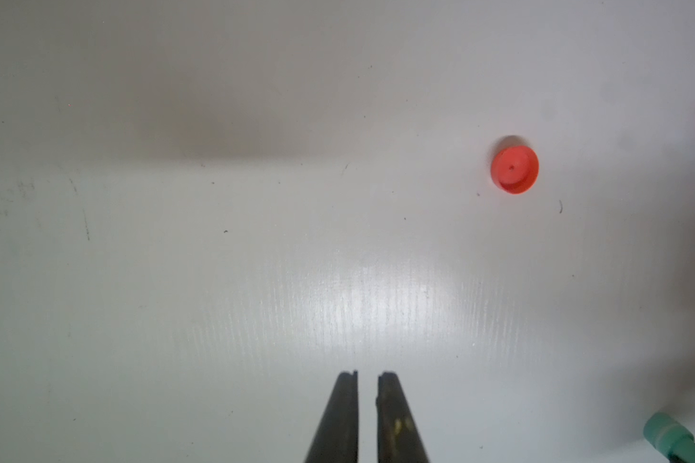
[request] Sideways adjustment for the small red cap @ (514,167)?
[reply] 3.4 in right.
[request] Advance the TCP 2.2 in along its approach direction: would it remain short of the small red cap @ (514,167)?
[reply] Yes.
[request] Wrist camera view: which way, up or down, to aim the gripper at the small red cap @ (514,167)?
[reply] Up.
